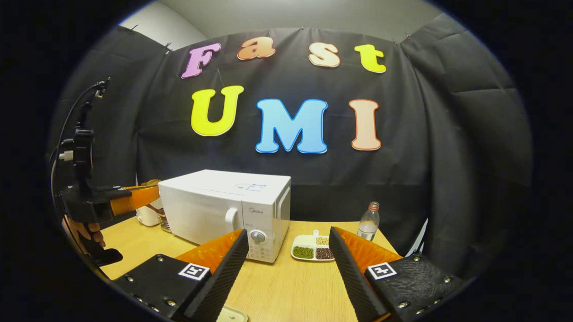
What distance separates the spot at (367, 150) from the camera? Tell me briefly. Roughly 71.2 centimeters from the viewpoint.
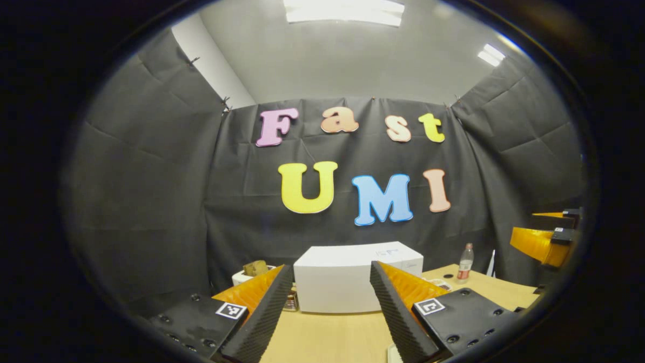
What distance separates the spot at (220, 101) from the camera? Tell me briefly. Roughly 106.7 centimeters from the viewpoint.
